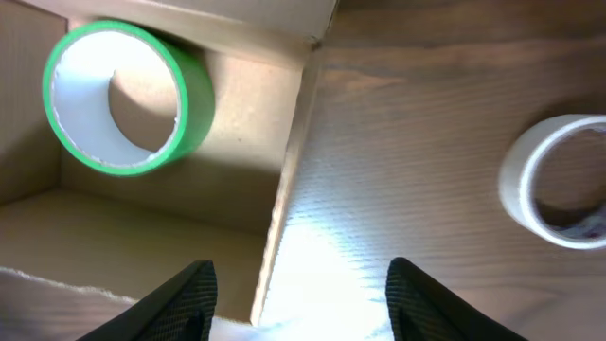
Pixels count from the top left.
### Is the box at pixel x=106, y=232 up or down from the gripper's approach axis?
down

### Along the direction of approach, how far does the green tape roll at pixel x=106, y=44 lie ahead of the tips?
5.4 inches

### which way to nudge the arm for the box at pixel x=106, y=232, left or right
left

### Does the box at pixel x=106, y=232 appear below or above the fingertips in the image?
above

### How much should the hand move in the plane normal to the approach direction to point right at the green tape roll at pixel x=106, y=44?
left by 4.9 inches and up by 2.5 inches

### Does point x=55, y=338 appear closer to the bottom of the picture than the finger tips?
yes

